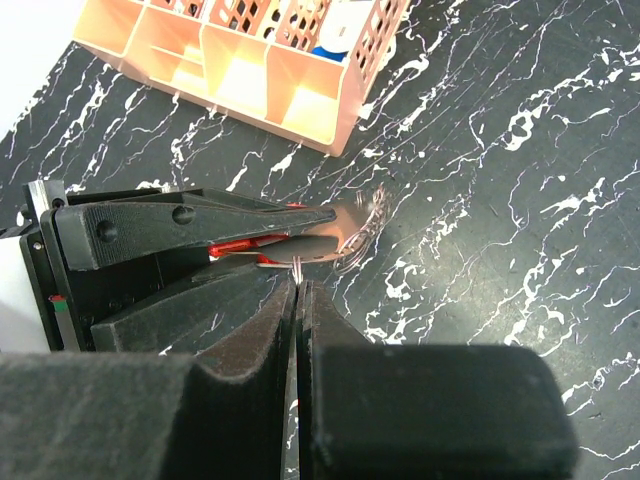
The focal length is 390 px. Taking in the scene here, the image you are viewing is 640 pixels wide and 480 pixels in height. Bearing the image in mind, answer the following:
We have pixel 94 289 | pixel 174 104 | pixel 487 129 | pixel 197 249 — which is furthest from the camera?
pixel 174 104

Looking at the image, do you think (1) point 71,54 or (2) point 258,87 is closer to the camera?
(2) point 258,87

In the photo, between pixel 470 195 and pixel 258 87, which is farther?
pixel 258 87

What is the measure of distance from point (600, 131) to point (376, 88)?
0.226 m

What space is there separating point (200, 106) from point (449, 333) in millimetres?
397

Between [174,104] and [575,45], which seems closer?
[575,45]

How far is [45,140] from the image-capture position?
55.5 centimetres

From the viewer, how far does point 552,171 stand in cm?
38.3

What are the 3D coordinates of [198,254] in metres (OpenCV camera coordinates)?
(-0.065, 0.006, 0.208)

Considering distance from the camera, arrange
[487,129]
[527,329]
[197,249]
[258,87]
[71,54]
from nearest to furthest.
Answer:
1. [197,249]
2. [527,329]
3. [487,129]
4. [258,87]
5. [71,54]

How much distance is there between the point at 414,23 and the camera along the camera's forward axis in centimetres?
43.4

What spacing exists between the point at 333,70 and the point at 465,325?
0.278 metres

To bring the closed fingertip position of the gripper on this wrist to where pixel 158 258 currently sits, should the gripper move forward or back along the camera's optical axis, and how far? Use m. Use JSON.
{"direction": "forward", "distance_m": 0.035}

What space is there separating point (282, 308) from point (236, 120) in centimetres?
41.7

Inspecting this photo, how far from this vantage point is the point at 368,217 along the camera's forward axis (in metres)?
0.424

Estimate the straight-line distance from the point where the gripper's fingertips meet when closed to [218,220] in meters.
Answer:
0.053

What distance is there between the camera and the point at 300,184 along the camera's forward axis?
449 millimetres

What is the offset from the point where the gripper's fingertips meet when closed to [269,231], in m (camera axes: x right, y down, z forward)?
(-0.016, -0.022, 0.036)

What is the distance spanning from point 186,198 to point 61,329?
0.084 meters

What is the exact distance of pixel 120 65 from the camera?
46.5cm

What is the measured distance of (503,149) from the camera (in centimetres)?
39.7

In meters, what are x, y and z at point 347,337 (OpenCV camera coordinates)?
(0.006, 0.021, 0.087)

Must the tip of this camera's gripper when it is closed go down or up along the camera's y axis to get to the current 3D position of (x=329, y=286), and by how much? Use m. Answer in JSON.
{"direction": "down", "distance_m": 0.030}

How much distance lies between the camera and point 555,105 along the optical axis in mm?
388

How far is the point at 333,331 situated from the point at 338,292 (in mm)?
335

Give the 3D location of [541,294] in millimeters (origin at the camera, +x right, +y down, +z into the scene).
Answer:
(212, 49, 375)

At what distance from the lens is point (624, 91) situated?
0.374 metres
